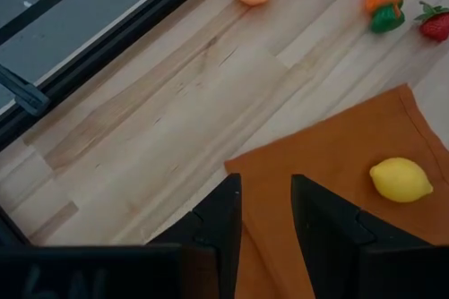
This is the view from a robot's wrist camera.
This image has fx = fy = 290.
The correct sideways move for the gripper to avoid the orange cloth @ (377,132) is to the left.
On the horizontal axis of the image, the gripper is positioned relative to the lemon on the left.
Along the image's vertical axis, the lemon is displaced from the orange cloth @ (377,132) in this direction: down.
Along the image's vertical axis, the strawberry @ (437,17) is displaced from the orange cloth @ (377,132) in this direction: up.
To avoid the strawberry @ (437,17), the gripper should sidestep left.
